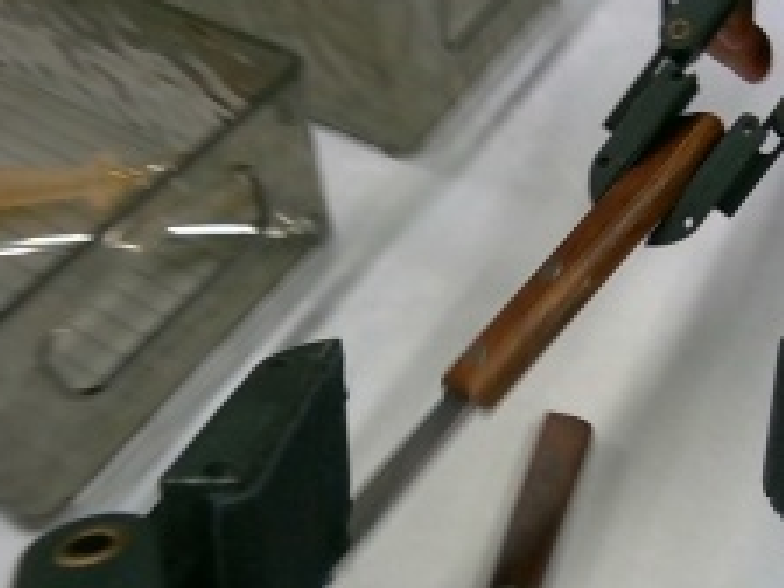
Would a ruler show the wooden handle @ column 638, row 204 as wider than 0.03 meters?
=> no
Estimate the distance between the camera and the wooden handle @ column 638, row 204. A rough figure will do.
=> 0.18 meters
